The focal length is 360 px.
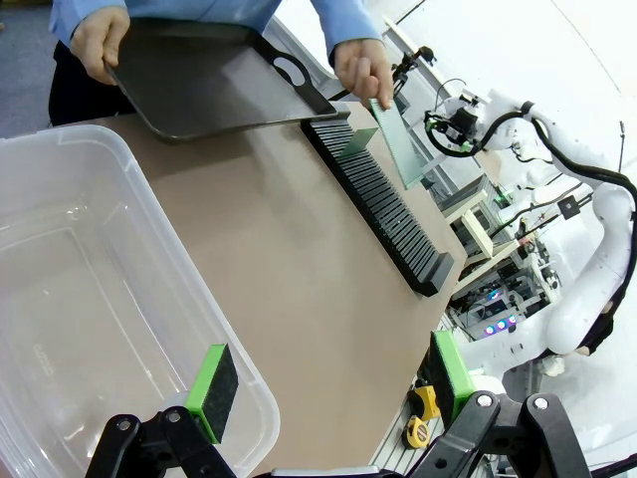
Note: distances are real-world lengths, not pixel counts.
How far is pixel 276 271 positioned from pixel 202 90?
0.936 ft

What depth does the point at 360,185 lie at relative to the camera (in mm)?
760

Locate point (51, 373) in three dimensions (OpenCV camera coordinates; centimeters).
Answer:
(-23.6, 11.4, 24.2)

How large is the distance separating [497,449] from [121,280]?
1.185ft

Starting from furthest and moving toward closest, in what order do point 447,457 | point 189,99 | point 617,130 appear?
point 617,130 > point 189,99 > point 447,457

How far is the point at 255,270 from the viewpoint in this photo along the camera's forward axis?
476mm

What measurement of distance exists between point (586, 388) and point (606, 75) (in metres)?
3.314

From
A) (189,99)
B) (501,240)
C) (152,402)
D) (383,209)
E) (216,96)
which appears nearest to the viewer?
(152,402)

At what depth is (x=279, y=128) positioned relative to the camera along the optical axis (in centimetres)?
69.6

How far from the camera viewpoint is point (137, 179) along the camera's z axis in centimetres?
29.3

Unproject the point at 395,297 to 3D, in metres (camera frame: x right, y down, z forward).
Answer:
(0.149, 0.101, 0.677)

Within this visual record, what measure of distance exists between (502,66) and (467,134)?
10.608 ft

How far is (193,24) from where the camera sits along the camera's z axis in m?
0.533

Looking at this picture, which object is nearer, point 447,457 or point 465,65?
point 447,457

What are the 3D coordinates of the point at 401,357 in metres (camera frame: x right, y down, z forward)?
(0.146, 0.197, 0.602)

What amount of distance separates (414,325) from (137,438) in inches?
25.58

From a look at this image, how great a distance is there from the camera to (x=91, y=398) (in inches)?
10.17

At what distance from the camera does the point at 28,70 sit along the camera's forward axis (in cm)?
118.9

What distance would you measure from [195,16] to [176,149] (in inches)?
10.48

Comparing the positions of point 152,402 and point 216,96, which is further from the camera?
point 216,96

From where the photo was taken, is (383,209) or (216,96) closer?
(216,96)

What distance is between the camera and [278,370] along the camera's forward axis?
0.418 meters

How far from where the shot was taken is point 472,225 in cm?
208.5
